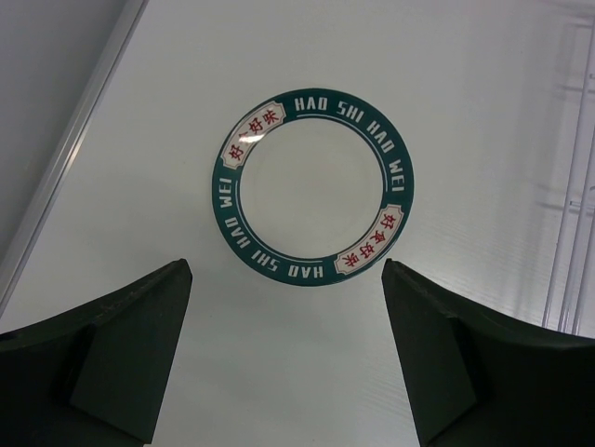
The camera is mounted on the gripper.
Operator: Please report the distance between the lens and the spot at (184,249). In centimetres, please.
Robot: Approximately 34.5 cm.
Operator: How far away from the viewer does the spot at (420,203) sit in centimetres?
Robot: Approximately 32.3 cm.
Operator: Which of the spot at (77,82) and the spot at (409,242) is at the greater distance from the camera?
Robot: The spot at (77,82).
